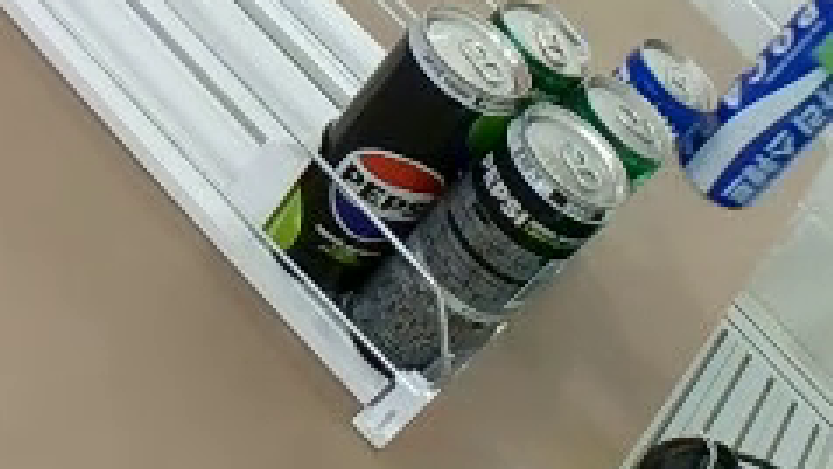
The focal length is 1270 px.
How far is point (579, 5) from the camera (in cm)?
98.3
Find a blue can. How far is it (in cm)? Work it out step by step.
Position in the image: (824, 61)
Edge pixels: (753, 66), (823, 129)
Span in the image = √((823 − 753)² + (129 − 66)²) = 94 px
True span ≈ 4.8 cm
Depth = focal length × true span ÷ span in the image = 1270 × 4.8 ÷ 94 = 64.9 cm
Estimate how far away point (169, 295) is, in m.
0.534
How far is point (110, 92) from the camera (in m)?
0.587
